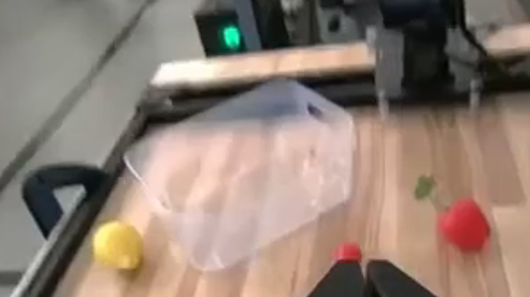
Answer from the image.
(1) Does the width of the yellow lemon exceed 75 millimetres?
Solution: nope
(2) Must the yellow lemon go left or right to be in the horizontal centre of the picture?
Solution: right
